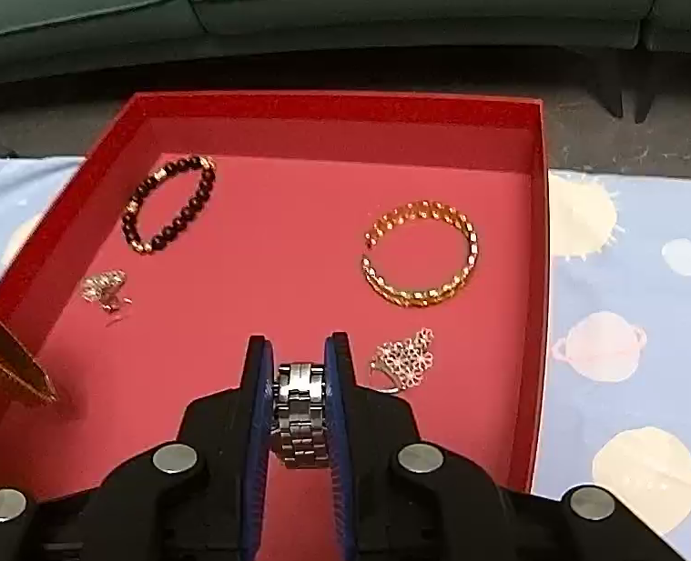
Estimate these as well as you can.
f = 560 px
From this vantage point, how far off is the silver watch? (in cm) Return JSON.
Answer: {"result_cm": 11.7}
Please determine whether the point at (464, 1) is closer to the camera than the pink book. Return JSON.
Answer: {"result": null}
